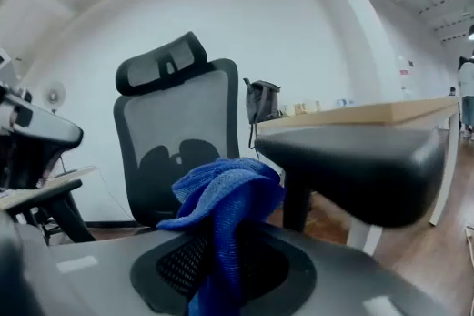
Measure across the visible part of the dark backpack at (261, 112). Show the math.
Physical size ≈ 21.0 cm
Opposite edges: (247, 113), (279, 111)
Size in pixels = √((279 − 247)² + (113 − 111)²) = 32 px
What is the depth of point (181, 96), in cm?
43.1
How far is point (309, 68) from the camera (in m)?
0.954
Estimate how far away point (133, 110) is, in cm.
44.5
